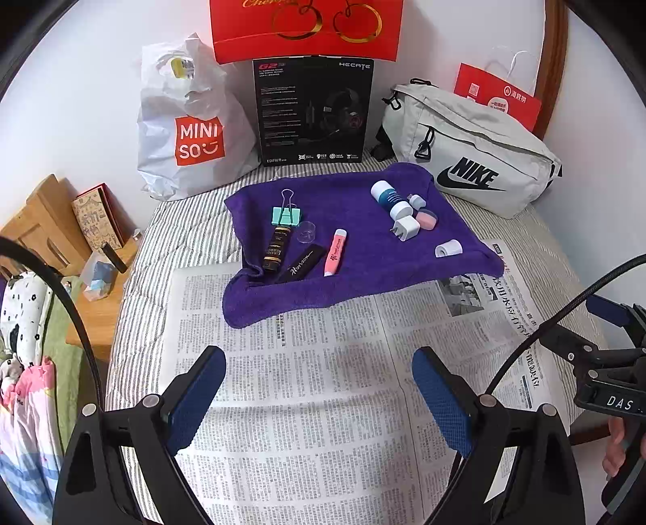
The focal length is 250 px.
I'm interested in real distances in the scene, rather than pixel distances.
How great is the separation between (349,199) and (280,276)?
0.627ft

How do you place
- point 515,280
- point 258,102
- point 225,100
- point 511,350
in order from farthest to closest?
point 258,102
point 515,280
point 225,100
point 511,350

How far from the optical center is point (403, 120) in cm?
39.7

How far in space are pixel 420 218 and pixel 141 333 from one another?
441 millimetres

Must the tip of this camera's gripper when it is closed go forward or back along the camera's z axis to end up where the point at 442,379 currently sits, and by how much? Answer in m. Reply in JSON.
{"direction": "back", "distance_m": 0.049}

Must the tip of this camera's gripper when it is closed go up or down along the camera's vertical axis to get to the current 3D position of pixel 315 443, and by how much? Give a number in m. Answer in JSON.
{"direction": "down", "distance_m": 0.121}

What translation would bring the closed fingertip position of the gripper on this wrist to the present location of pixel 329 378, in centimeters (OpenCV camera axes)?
(1.0, 6.7, 11.3)

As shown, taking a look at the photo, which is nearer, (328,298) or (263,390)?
(263,390)

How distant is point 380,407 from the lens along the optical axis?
222mm

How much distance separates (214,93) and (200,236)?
0.751 feet

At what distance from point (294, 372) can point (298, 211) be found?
226 millimetres

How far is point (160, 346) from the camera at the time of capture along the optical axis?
258 millimetres

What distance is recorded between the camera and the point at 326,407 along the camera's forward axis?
0.732 ft

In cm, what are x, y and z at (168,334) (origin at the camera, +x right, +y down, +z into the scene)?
(-18.9, 6.7, 26.5)

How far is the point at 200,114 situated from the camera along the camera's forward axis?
0.891ft

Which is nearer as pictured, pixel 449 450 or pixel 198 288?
pixel 449 450

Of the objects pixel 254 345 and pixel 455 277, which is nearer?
pixel 254 345

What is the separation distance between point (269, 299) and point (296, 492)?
0.690 ft

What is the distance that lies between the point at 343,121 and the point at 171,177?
33.9 centimetres

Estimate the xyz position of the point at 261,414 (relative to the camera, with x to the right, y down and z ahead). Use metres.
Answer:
(-0.058, 0.133, 0.217)

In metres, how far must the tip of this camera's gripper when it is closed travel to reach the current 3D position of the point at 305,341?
0.14

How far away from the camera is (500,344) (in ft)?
0.84

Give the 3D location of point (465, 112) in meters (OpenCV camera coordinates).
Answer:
(0.274, -0.316, 0.325)

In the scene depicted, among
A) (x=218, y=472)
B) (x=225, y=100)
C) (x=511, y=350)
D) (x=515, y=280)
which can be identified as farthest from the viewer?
(x=515, y=280)

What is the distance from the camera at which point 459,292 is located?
1.010 ft

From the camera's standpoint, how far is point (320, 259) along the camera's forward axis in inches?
12.82

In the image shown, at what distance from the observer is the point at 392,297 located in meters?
0.30
